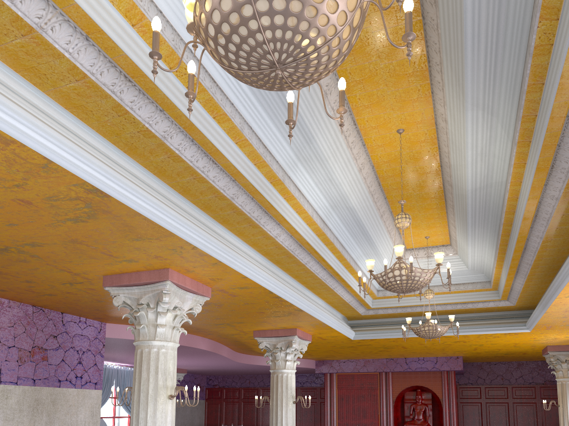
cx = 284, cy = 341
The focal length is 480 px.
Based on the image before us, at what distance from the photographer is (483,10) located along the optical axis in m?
3.53

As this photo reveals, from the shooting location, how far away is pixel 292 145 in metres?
5.33

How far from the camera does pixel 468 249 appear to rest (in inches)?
346

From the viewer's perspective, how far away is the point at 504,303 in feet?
34.4

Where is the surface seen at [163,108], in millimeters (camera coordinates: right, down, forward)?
(-976, -1875, 3844)

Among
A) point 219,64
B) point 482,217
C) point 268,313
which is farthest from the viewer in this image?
point 268,313

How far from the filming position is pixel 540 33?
3308 mm

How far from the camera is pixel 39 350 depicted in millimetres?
8356

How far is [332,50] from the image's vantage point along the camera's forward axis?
1912 mm

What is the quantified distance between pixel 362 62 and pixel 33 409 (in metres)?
7.31

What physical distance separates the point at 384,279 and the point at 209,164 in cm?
231

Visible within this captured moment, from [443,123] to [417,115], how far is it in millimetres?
318

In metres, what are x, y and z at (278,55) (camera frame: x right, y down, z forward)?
(-0.02, -1.13, 1.88)

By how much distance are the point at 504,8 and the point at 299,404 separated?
55.5 ft

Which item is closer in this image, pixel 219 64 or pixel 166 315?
pixel 219 64

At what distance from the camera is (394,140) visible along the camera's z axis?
6116 millimetres

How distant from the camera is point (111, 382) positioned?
15.5 metres

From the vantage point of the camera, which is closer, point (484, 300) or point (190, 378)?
point (484, 300)

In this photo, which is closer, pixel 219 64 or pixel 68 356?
pixel 219 64

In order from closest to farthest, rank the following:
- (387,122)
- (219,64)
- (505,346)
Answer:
(219,64) → (387,122) → (505,346)

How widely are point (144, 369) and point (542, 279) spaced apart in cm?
690

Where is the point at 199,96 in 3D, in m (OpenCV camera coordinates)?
(-0.72, -2.05, 3.99)

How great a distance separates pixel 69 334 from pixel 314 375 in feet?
39.2
